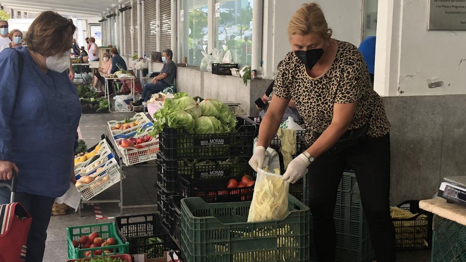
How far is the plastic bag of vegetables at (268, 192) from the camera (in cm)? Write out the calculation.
Edges: (261, 168), (261, 221)
Real size ≈ 33.4 cm
Size in the image = 221 - 168 = 53 px
Focal length ≈ 600 px
Depth = focal length · real size / size in the image = 600 · 33.4 / 53 = 378.1 cm
